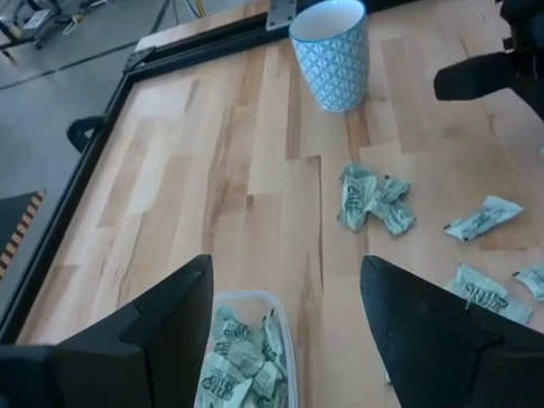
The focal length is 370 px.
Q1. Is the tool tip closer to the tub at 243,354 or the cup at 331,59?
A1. tub

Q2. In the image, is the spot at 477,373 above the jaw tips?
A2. no

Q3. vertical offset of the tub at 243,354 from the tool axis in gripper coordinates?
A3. 5.7 inches down

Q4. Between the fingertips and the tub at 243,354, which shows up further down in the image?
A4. the tub at 243,354

